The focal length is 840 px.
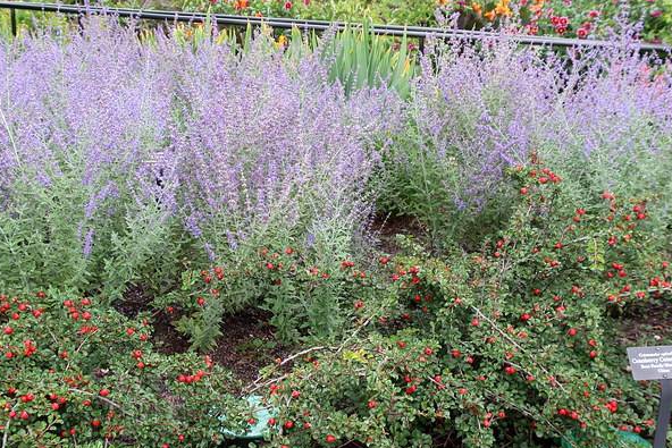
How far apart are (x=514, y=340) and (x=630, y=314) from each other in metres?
0.99

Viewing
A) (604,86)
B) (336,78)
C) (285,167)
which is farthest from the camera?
(336,78)

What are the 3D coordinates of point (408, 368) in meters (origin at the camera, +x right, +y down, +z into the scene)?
(0.18, 0.37, 2.16)

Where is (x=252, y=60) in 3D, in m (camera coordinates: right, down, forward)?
(-0.42, -0.82, 4.21)

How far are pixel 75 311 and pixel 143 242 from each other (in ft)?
1.50

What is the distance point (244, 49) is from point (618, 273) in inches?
111

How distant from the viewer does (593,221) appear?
2.68m

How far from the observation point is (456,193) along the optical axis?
3381mm

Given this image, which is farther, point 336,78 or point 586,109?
point 336,78

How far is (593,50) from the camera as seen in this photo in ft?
14.6

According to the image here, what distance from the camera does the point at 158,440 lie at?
2.10m

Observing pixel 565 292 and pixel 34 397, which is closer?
pixel 34 397

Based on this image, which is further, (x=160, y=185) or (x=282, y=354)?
(x=160, y=185)

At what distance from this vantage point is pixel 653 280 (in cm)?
247

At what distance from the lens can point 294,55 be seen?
470 centimetres

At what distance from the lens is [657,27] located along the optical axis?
9.69 meters

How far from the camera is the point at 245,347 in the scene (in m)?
2.86

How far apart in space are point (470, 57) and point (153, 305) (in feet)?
8.01

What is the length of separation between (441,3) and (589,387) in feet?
26.6

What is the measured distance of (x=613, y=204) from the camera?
2665 mm

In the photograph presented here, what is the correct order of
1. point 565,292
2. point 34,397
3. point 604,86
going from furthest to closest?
point 604,86 > point 565,292 > point 34,397

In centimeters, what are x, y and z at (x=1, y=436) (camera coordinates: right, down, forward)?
(-78, 49, 193)

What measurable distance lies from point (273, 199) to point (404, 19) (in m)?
7.31
